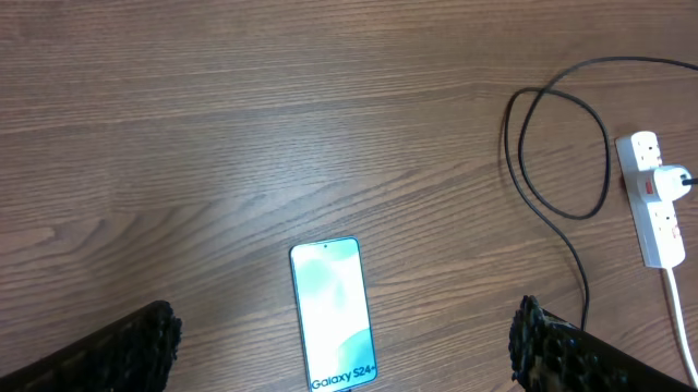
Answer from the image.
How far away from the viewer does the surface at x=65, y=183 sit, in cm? Approximately 32.1 cm.
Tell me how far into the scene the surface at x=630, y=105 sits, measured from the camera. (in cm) Its depth is about 56.6 cm.
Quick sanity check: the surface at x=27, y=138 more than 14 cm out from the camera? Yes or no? Yes.
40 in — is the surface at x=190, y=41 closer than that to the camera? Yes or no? Yes.
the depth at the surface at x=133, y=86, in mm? Depth: 346 mm.
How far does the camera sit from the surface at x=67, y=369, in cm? I'd estimate 6.2 cm.
